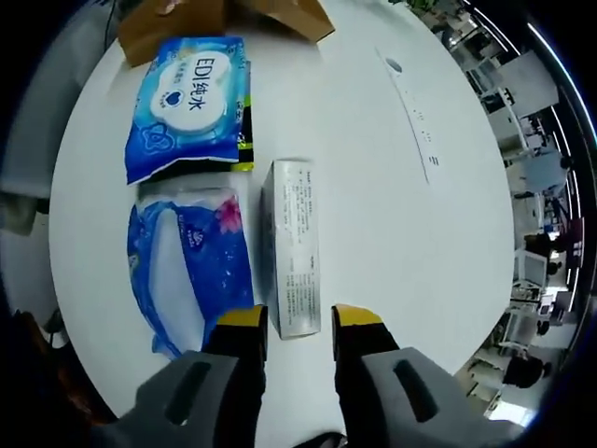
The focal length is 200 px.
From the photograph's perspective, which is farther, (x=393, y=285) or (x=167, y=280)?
(x=393, y=285)

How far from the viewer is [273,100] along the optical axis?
0.628 feet

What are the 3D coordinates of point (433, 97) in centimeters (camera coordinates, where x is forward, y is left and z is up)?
(28.5, -28.6, 26.3)

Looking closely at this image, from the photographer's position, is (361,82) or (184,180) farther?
(361,82)

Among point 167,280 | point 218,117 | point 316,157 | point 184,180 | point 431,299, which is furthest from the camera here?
point 431,299

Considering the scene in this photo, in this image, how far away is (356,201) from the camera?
0.669ft

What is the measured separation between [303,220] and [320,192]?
79 millimetres

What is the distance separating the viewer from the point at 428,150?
0.25 meters

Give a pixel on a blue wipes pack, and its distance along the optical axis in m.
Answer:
[190, 103], 0.128 m

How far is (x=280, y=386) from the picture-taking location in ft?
0.53

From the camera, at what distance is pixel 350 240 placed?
19.8 centimetres

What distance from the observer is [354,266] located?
19.6 centimetres

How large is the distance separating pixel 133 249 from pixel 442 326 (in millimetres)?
413

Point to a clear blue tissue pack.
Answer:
[187,271]

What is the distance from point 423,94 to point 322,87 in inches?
9.59

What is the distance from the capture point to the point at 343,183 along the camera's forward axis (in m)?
0.20

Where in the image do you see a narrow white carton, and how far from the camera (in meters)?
(293, 244), 0.119 meters

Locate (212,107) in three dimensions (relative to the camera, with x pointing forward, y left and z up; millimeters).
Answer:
(135, 74, 95)

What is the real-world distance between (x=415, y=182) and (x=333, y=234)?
14.6 centimetres

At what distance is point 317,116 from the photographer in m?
0.20
